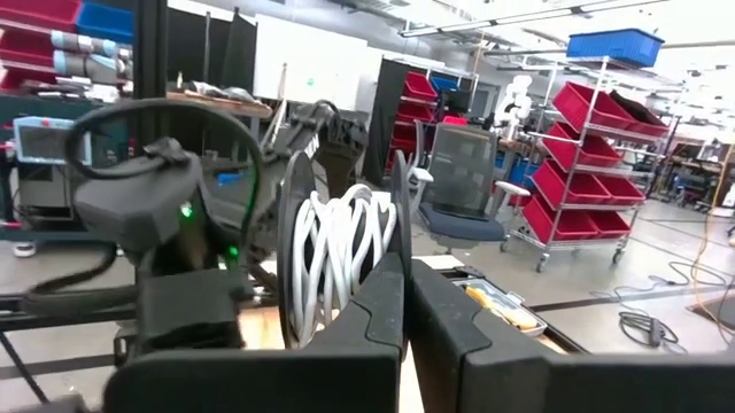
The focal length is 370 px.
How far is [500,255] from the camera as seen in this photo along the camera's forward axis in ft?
11.041

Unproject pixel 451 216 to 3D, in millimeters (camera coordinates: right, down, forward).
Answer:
(543, 51, 2444)

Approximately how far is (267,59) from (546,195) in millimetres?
3490

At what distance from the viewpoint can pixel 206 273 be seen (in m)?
0.263

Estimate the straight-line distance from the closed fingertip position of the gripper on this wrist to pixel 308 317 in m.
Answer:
0.032

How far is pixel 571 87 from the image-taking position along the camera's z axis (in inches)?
119.61

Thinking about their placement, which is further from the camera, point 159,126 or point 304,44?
point 304,44

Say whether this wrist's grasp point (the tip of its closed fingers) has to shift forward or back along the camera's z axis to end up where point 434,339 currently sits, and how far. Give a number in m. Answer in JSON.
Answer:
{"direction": "back", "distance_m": 0.038}

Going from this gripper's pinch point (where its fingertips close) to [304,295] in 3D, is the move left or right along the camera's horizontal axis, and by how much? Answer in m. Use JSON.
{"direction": "left", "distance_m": 0.030}

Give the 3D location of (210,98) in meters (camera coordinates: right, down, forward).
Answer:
(-0.921, -0.642, 2.148)

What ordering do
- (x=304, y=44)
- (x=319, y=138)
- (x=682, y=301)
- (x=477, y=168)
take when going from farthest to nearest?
(x=304, y=44) > (x=682, y=301) > (x=477, y=168) > (x=319, y=138)

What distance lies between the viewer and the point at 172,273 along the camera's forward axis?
0.860 ft

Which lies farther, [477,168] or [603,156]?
[603,156]

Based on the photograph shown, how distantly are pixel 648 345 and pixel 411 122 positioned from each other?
352.8 cm

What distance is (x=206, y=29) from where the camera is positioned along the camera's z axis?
3.444 metres

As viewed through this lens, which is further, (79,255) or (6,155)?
(79,255)

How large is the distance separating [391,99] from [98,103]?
11.435ft

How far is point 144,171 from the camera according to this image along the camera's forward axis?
24.2cm

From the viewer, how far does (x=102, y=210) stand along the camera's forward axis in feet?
0.718

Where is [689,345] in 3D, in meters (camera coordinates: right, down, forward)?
(2.082, 0.893, 2.393)

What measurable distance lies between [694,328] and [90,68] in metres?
4.163

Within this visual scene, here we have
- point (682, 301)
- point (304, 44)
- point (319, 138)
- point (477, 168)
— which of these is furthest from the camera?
point (304, 44)

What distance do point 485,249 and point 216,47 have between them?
10.366 ft

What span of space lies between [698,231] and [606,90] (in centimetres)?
345.7

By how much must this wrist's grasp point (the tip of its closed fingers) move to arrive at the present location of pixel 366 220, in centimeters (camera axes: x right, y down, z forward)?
(-1.1, -1.5, 0.9)

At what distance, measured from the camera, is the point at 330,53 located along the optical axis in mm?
4806

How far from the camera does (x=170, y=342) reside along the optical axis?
0.739 feet
